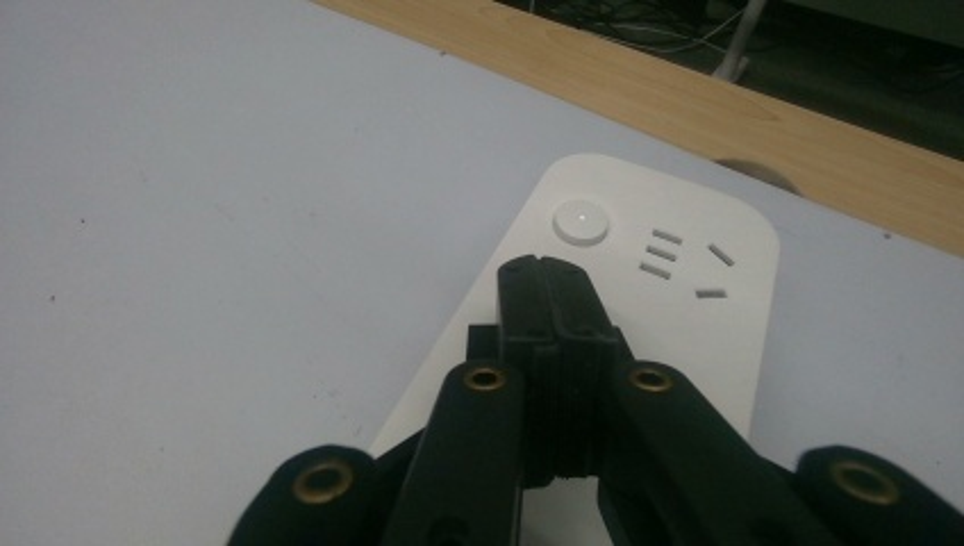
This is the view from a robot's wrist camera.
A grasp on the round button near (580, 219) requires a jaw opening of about 1.5 cm.
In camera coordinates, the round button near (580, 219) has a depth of 13.2 cm.
